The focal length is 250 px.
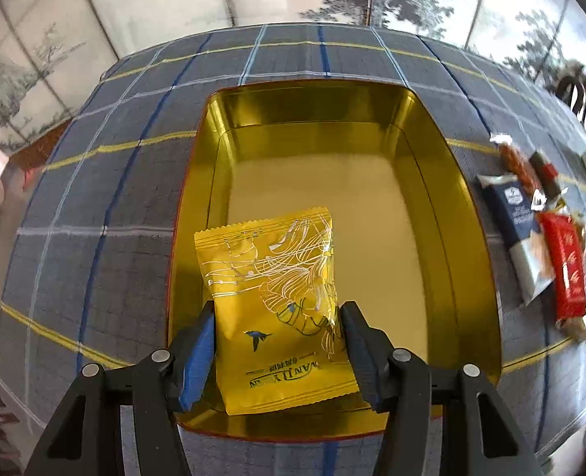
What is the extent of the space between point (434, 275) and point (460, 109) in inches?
9.26

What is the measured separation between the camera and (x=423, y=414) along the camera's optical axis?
0.047 metres

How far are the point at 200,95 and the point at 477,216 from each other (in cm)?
30.4

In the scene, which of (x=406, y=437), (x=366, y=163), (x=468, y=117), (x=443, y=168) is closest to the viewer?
(x=406, y=437)

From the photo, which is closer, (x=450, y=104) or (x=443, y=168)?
(x=443, y=168)

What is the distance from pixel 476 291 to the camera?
123 millimetres

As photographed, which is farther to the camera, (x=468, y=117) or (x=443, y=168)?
(x=468, y=117)

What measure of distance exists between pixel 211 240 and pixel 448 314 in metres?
0.161

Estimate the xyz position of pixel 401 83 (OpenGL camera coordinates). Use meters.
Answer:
(0.141, 0.197, -0.258)

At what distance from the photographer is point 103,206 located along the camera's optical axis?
197mm

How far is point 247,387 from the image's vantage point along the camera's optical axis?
9.8 cm

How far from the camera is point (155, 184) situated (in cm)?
20.2

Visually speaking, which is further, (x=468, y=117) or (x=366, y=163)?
(x=468, y=117)

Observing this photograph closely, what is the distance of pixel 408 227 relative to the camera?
177mm

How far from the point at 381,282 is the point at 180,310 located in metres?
0.126

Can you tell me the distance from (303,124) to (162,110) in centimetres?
17.8

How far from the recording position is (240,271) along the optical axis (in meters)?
0.112

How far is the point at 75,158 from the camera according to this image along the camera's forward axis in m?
0.235

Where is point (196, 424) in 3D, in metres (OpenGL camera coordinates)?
(-0.045, -0.089, -0.090)

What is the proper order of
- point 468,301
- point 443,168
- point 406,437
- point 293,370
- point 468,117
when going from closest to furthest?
point 406,437
point 293,370
point 468,301
point 443,168
point 468,117

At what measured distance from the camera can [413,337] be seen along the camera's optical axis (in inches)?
5.72

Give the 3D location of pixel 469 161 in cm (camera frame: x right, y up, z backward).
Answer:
(18.2, 7.9, -20.4)

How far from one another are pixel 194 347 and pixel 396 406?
0.225ft
